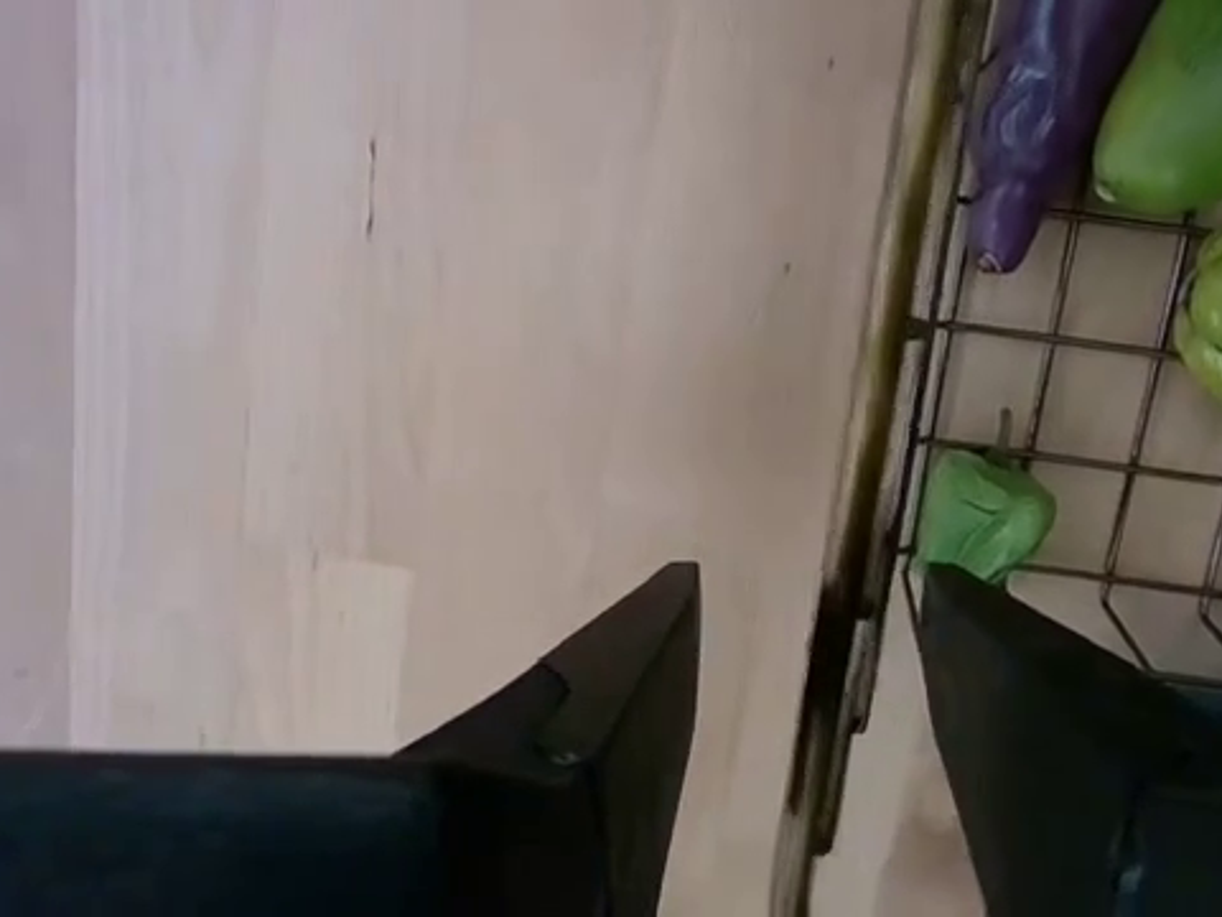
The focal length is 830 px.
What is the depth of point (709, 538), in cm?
21.3
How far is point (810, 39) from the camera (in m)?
0.189
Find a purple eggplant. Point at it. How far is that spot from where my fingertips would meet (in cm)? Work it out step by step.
Where the fingertips would meet: at (806, 611), depth ≈ 11.0 cm
Purple eggplant: at (1042, 115), depth ≈ 17.5 cm
Ahead = object depth − fingertip depth = 17.5 − 11.0 = 6.5 cm
Right of the fingertips ≈ 5.7 cm
Down from the fingertips ≈ -9.4 cm
Straight-line distance = √(ahead² + right² + down²) = √(6.5² + 5.7² + (-9.4)²) = 12.8 cm
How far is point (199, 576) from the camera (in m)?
0.220
